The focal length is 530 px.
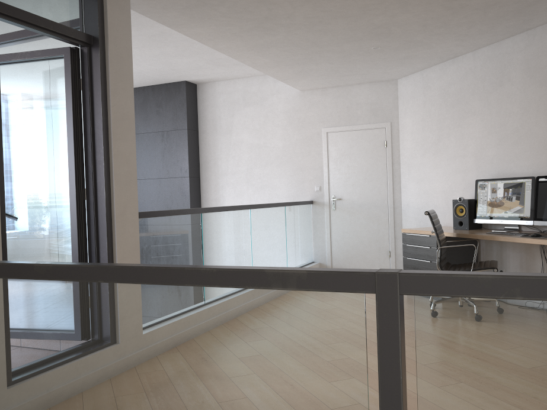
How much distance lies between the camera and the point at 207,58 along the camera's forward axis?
22.3 ft

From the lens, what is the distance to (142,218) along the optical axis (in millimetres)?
4022

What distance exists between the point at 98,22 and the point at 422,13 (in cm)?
264

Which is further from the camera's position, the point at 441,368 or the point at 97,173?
the point at 97,173

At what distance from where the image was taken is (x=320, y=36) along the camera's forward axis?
5.04 meters

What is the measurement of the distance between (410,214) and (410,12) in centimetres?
312

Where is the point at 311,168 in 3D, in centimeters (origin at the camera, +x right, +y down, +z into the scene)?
(55, -52, 760)

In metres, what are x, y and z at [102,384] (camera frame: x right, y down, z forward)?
(-0.50, 0.53, 1.56)

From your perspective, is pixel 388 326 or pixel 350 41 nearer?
pixel 388 326

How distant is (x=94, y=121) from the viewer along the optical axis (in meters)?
3.62

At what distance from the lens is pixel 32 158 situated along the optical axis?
371cm

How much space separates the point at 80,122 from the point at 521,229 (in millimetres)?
4203

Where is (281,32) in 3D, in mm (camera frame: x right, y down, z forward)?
(71, -1602, 4855)

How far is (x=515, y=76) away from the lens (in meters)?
5.22

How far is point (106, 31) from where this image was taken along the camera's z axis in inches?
143

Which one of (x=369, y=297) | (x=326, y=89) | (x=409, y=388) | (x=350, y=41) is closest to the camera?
(x=409, y=388)

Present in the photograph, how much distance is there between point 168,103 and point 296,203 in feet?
9.02

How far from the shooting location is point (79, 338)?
5.20ft

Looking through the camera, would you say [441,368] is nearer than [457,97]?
Yes

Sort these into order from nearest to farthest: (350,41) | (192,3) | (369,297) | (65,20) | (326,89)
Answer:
(65,20) < (192,3) < (350,41) < (369,297) < (326,89)

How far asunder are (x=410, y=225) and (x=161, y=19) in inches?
163

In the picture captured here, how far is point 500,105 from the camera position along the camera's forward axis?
5410 mm

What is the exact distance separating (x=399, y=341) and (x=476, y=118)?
5.11 m
